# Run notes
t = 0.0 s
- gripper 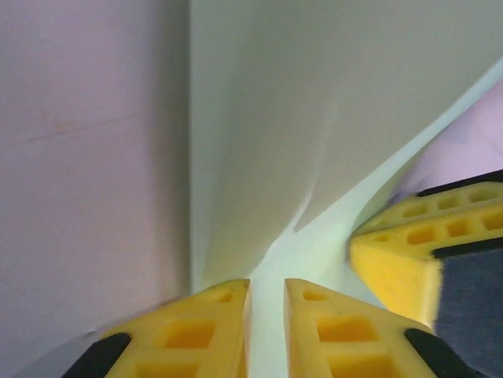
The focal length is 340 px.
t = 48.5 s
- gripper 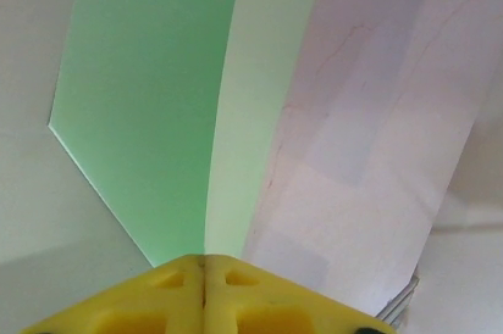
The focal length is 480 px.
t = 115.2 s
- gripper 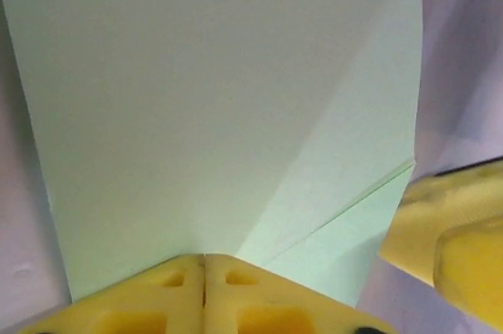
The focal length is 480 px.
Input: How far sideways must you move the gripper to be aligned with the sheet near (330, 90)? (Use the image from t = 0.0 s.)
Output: About 0.8 inches to the right, I think.
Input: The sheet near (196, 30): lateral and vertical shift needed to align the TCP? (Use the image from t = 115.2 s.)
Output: I'd say 0.1 inches to the left and 1.9 inches up.
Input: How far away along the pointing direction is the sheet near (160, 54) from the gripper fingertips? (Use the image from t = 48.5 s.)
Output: Approximately 1.8 inches.
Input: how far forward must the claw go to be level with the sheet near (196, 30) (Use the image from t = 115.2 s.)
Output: 0.3 inches more.
